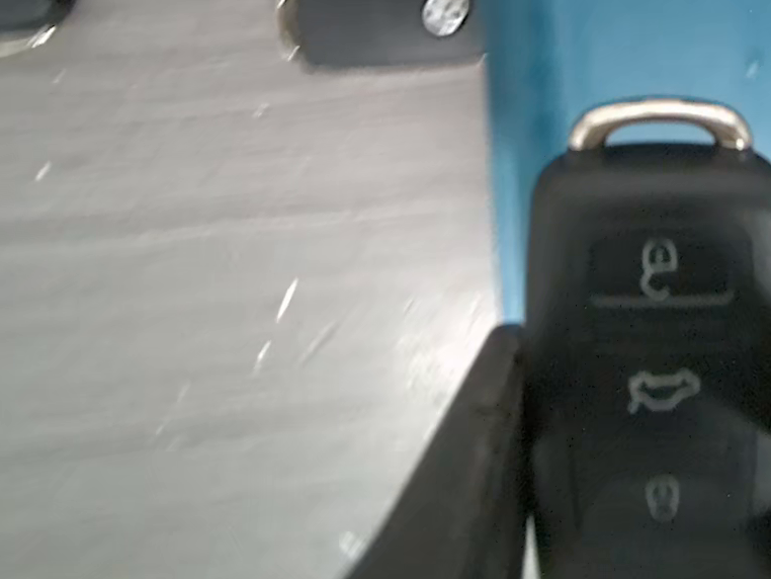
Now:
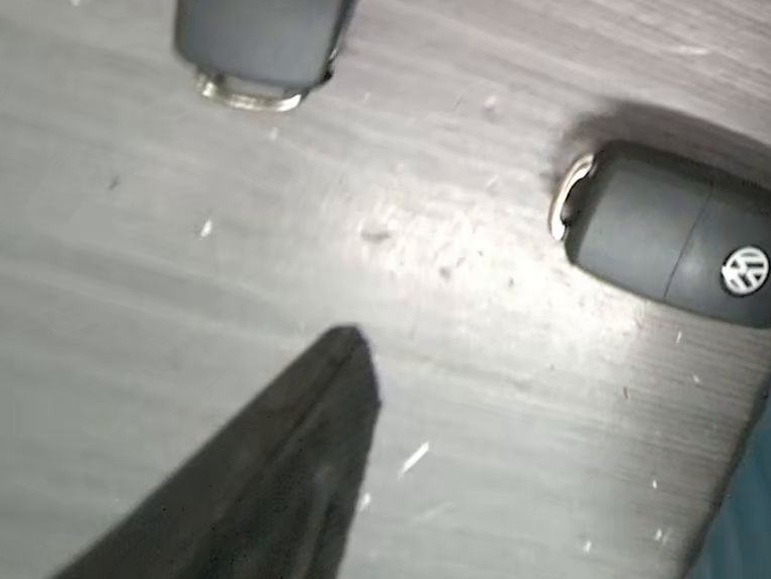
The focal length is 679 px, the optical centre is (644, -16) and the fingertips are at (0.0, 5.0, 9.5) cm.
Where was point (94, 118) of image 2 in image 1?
out of view
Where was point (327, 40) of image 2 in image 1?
out of view
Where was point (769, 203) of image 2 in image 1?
out of view
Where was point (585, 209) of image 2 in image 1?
[298, 23]
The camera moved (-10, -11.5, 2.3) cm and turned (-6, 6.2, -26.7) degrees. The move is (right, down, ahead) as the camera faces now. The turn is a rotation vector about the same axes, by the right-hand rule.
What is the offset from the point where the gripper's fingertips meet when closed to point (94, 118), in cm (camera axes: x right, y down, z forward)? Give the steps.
Match in image 1: out of view, so can't triangulate
Depth: about 15.3 cm
Right of the camera = (x - centre x) * depth / focal length = (94 - 644) * 15.3 / 679 = -12.4 cm
Down from the camera = (y - centre y) * depth / focal length = (118 - (-16)) * 15.3 / 679 = 3.0 cm
Offset = (right, down, depth) - fingertips = (-12.4, 3.0, 15.3) - (0.0, 5.0, 9.5) = (-12.4, -2.0, 5.8) cm
Is that point where the fingertips would close? no
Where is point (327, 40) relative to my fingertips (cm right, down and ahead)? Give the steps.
Match in image 1: out of view, so can't triangulate
Depth: about 14.8 cm
Right of the camera = (x - centre x) * depth / focal length = (327 - 644) * 14.8 / 679 = -6.9 cm
Down from the camera = (y - centre y) * depth / focal length = (40 - (-16)) * 14.8 / 679 = 1.2 cm
Offset = (right, down, depth) - fingertips = (-6.9, 1.2, 14.8) - (0.0, 5.0, 9.5) = (-6.9, -3.8, 5.3) cm
Is that point where the fingertips would close? no
